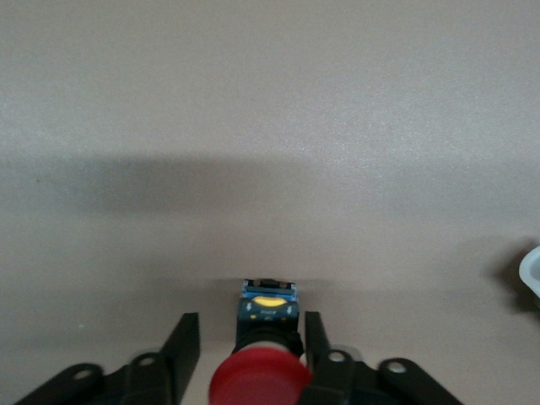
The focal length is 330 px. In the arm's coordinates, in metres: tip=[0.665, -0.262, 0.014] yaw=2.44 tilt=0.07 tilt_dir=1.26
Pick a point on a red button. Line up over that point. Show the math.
Red button: at (257, 375)
Going straight down, the gripper lands at: (252, 329)
Error right in the image ≈ 0.004 m
Error up in the image ≈ 0.006 m, ignoring height (the point only appears below the landing spot because of the viewpoint)
Image right, in the arm's axes = (cos(yaw), sin(yaw)) = (cos(2.44), sin(2.44)) = (-0.764, 0.645)
Image up, in the arm's axes = (-sin(yaw), cos(yaw)) = (-0.645, -0.764)
Move = error right × image right + error up × image up = 0.004 × (-0.764, 0.645) + 0.006 × (-0.645, -0.764) = (-0.007, -0.002) m
Goal = tip + move = (0.665, -0.262) + (-0.007, -0.002) = (0.658, -0.264) m
Distance to move = √((-0.007)² + (-0.002)²) = 0.007 m
Lined up before the move (within 0.02 m)? 0.007 < 0.02, so yes
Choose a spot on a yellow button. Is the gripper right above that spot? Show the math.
Yellow button: at (265, 301)
Going straight down, the gripper lands at: (252, 329)
Error right in the image ≈ 0.007 m
Error up in the image ≈ 0.011 m
Image right, in the arm's axes = (cos(yaw), sin(yaw)) = (cos(2.44), sin(2.44)) = (-0.764, 0.645)
Image up, in the arm's axes = (-sin(yaw), cos(yaw)) = (-0.645, -0.764)
Move = error right × image right + error up × image up = 0.007 × (-0.764, 0.645) + 0.011 × (-0.645, -0.764) = (-0.012, -0.004) m
Goal = tip + move = (0.665, -0.262) + (-0.012, -0.004) = (0.653, -0.266) m
Distance to move = √((-0.012)² + (-0.004)²) = 0.013 m
Lined up (within 0.02 m)? 0.013 < 0.02, so yes
